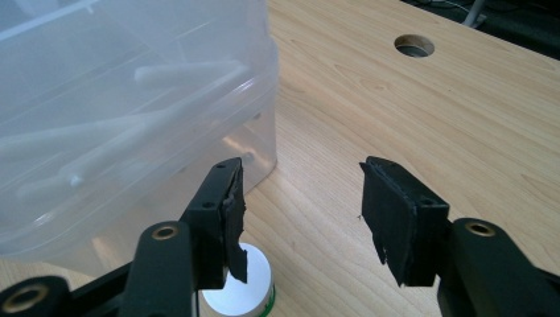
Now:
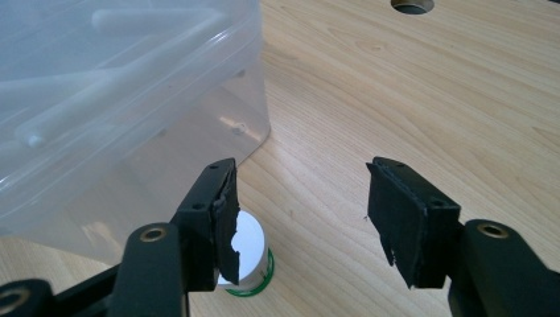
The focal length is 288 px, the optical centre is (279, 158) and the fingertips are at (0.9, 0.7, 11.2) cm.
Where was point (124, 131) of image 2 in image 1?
[152, 170]
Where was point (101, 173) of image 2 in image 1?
[127, 208]
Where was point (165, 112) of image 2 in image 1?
[189, 152]
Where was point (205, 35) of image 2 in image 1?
[231, 84]
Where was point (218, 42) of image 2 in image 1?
[241, 91]
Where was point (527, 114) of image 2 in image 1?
[517, 161]
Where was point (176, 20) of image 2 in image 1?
[206, 73]
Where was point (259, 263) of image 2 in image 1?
[264, 299]
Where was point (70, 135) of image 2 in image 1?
[105, 174]
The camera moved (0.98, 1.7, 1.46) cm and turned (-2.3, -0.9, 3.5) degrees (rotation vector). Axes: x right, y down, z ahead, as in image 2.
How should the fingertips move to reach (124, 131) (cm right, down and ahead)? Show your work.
In image 1: (152, 170)
Lens distortion: small
With the camera's turn undone = (152, 170) rotated by (2.3, 0.9, -3.5) degrees = (158, 166)
Disparity in y = 166 − 131 = 35 px
Pixels from centre = 166 − 158 = 8 px
Depth = (focal length × move down − pixels from centre × move ahead) ÷ disparity = (288 × 1.7 − 8 × 1.46) ÷ 35 = (489.6 − 11.68) ÷ 35 = 477.92 ÷ 35 = 13.7 cm
Right of the camera = (x − centre x) × depth ÷ focal length = (124 − 279) × 13.7 ÷ 288 = -7.4 cm
Down from the camera = (y − centre y) × depth ÷ focal length = (131 − 158) × 13.7 ÷ 288 = -1.3 cm
Offset = (right, down, depth) − fingertips = (-7.4, -1.3, 13.7) − (0.9, 0.7, 11.2) = (-8.3, -2.0, 2.5) cm
If I closed now, would that point be between the fingertips? no
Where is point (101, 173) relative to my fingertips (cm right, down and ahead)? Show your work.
In image 1: (127, 208)
Lens distortion: small
With the camera's turn undone = (127, 208) rotated by (2.3, 0.9, -3.5) degrees = (137, 205)
Disparity in x = 137 − 101 = 36 px
Pixels from centre = 137 − 279 = -142 px
Depth = (focal length × move right − pixels from centre × move ahead) ÷ disparity = (288 × 0.98 − (-142) × 1.46) ÷ 36 = (282.24 − (-207.32)) ÷ 36 = 489.56 ÷ 36 = 13.6 cm
Right of the camera = (x − centre x) × depth ÷ focal length = (101 − 279) × 13.6 ÷ 288 = -8.4 cm
Down from the camera = (y − centre y) × depth ÷ focal length = (173 − 158) × 13.6 ÷ 288 = 0.7 cm
Offset = (right, down, depth) − fingertips = (-8.4, 0.7, 13.6) − (0.9, 0.7, 11.2) = (-9.3, 0.0, 2.4) cm
If I closed now, would that point be between the fingertips? no
